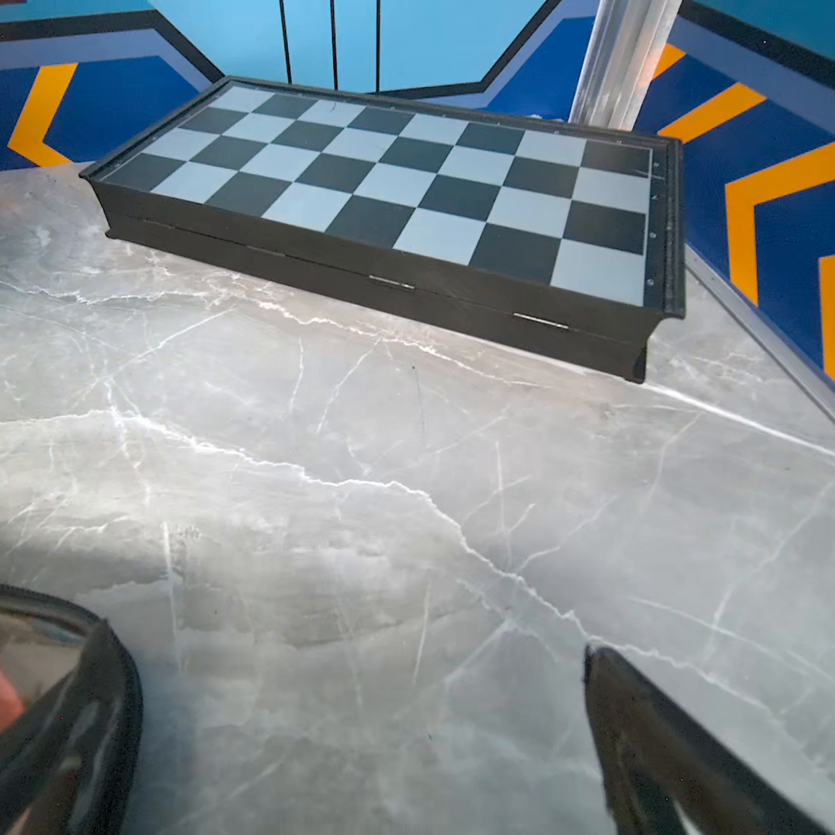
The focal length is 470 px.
How far left or right of the fingertips is the folded black chessboard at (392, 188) (mm)? No need to be exact. Answer in JSON. Use signs: + is right.
Answer:
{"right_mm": 19}
Measured only along the gripper's pointing direction, how far away from the fingertips is the folded black chessboard (mm)? No need to be exact. Answer in JSON.
Answer:
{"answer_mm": 211}
how about the folded black chessboard, up or down from the gripper's centerline in the gripper cam? Answer in JSON.
Answer:
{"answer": "up"}
